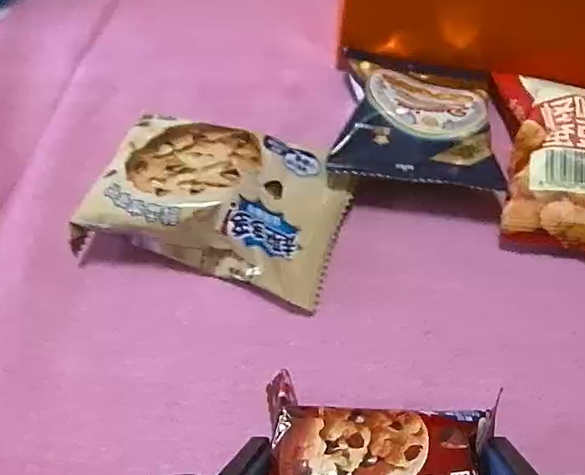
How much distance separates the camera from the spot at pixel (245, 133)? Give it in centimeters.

22.7 centimeters

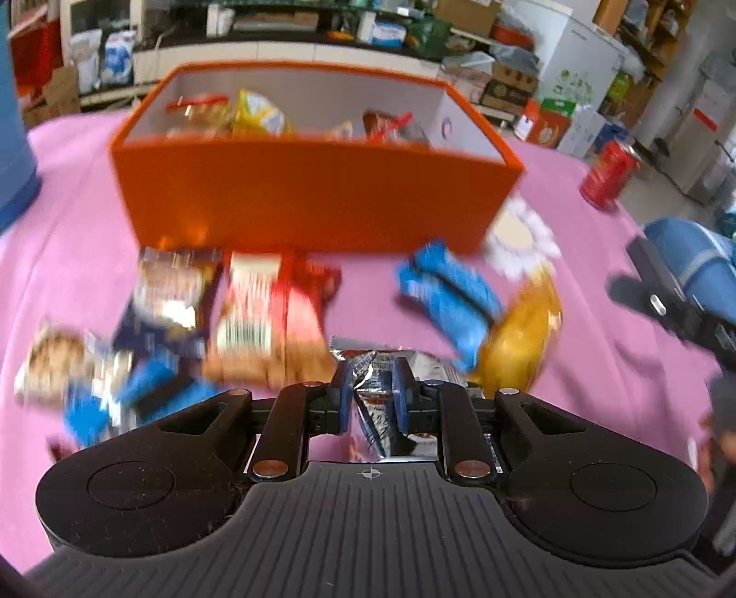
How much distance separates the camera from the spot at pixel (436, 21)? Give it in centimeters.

106.6 centimeters

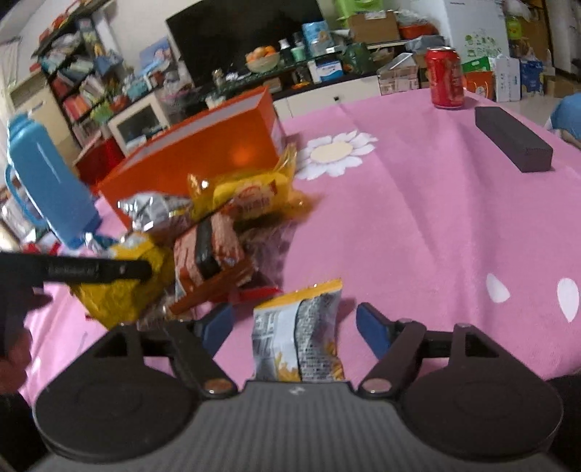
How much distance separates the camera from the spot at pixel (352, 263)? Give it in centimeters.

20.8 centimeters

